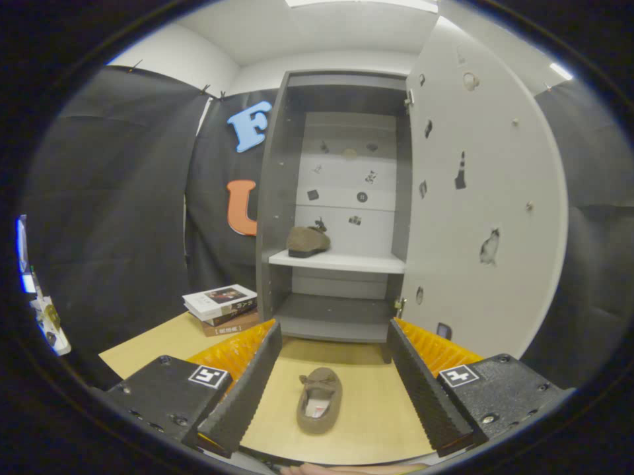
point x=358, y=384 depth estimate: 406 mm.
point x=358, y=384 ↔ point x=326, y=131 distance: 956 mm.
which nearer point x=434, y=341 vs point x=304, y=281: Point x=434, y=341.
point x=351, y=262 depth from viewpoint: 536 mm.
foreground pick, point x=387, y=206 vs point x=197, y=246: Point x=387, y=206.
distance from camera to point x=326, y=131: 722 mm.
